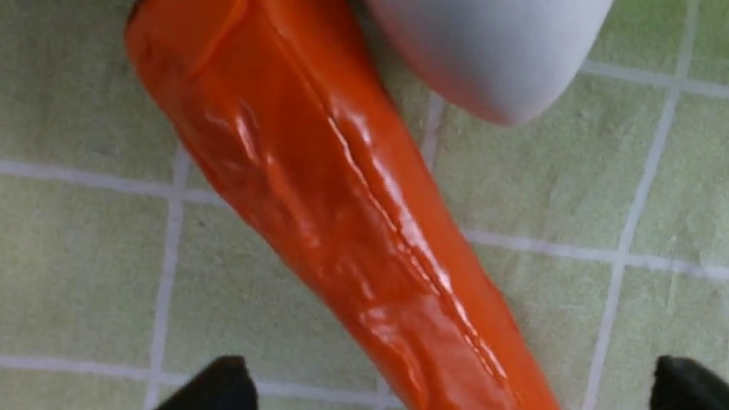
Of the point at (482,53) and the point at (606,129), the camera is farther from the point at (606,129).
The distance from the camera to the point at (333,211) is 130 mm.
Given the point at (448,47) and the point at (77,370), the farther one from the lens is the point at (77,370).
